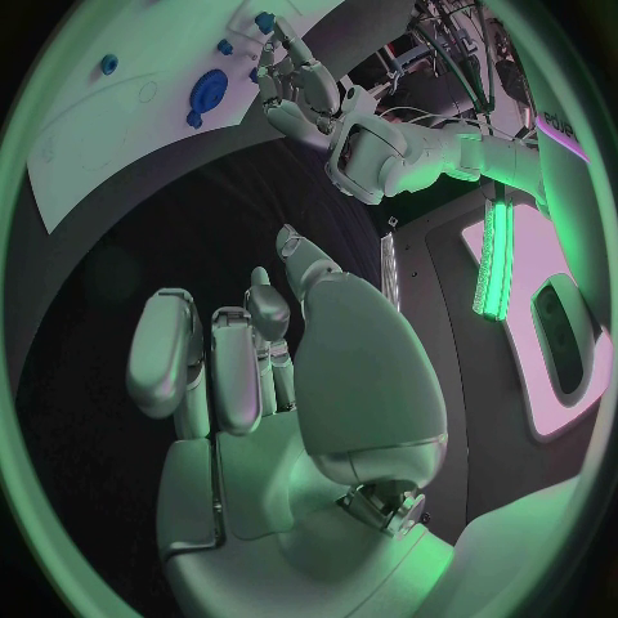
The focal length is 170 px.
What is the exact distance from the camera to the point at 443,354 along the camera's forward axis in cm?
111.2

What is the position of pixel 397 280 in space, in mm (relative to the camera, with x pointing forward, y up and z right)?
(1818, 253, 1061)

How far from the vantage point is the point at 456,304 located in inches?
47.89

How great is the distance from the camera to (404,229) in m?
2.186

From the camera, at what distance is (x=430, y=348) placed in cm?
120.8

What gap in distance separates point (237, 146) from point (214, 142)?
13.1cm

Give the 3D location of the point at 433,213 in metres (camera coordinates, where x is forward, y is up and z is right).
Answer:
(1.957, 1.091, 1.852)

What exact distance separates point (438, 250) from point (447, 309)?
70.2 centimetres

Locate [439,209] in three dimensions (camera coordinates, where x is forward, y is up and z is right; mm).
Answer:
(1912, 1142, 1956)

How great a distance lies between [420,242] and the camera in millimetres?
1863

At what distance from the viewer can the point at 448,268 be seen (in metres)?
1.425

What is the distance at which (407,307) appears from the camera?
61.20 inches

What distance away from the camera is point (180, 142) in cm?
20.3

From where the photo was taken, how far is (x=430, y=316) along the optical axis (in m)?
1.342

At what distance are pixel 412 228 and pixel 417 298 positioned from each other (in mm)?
1077
